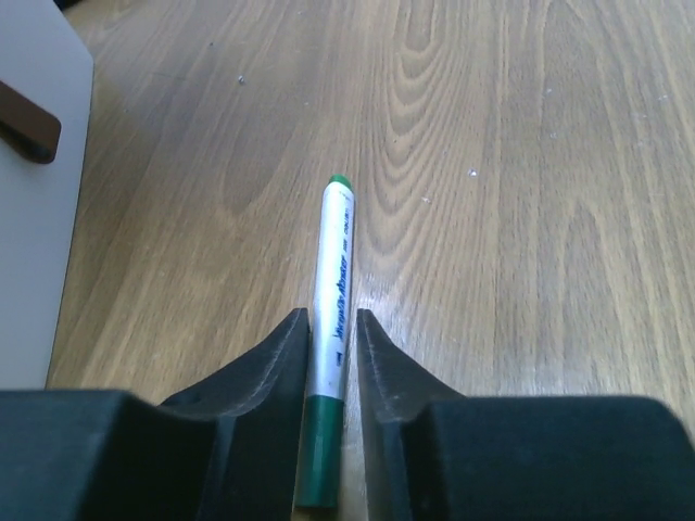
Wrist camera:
For this image, is the point at 26,190 less than 34 cm away from the camera?
Yes
Determine whether the point at 397,178 is positioned at a distance of less than 26 cm from the camera.
Yes
Please tell me the depth of the point at 498,309 as seen from the camera.
15.0 cm
How far do you reckon the point at 176,227 is from the point at 397,178?
10.1 cm
Give me the depth of the point at 272,215.
18.5 cm
From the viewpoint of this shot, is the point at 149,268 under 8 cm away?
No
does the point at 176,227 sit further than 10 cm away from the lens
Yes
In this image, is the point at 95,201 over 10 cm away from the camera?
Yes
